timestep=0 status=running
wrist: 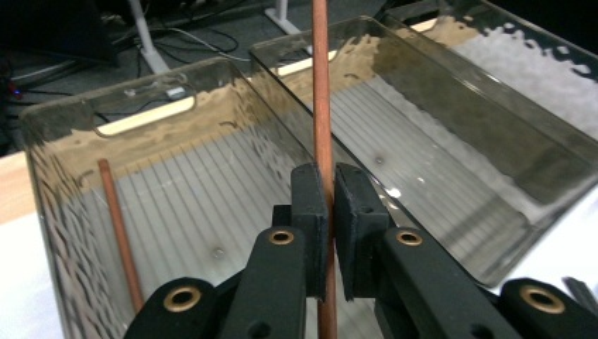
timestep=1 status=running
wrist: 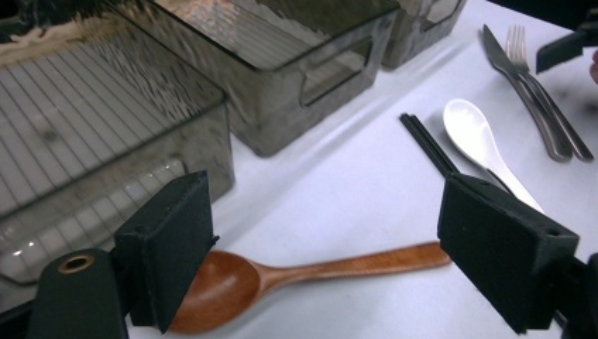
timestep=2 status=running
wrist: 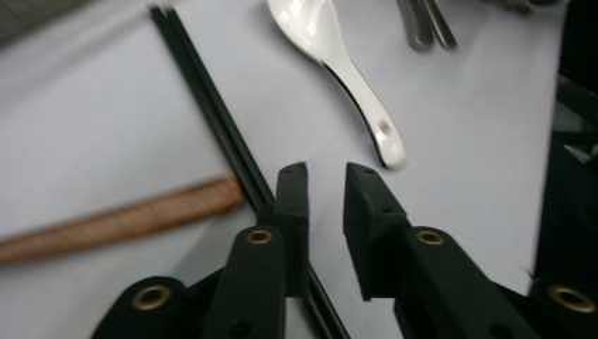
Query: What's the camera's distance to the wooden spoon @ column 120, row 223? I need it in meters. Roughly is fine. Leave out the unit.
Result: 0.11
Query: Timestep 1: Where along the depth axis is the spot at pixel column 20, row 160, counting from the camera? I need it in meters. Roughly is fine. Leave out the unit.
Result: 0.21
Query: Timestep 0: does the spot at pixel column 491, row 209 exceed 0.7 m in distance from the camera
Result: no
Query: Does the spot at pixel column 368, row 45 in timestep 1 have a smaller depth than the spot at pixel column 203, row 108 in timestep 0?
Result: yes
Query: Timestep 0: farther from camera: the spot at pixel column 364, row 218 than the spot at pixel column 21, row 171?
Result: no
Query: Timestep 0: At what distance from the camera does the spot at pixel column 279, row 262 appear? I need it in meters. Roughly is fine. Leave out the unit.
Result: 0.06
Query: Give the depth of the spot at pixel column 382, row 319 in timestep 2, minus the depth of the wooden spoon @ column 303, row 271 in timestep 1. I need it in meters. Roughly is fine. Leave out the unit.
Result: -0.05
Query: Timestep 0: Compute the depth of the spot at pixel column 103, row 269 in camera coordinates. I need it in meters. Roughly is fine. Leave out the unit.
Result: 0.22
